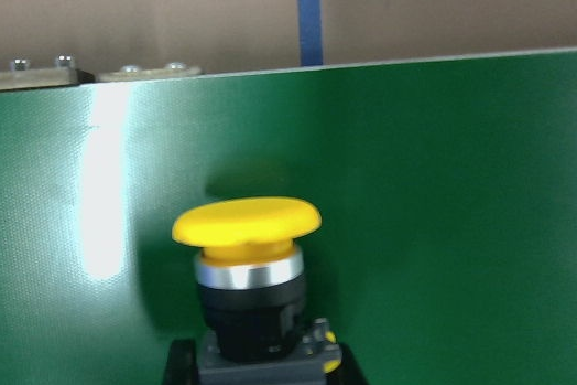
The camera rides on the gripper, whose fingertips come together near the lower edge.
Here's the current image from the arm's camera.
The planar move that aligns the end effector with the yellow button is 1 centimetre left and 5 centimetres up.
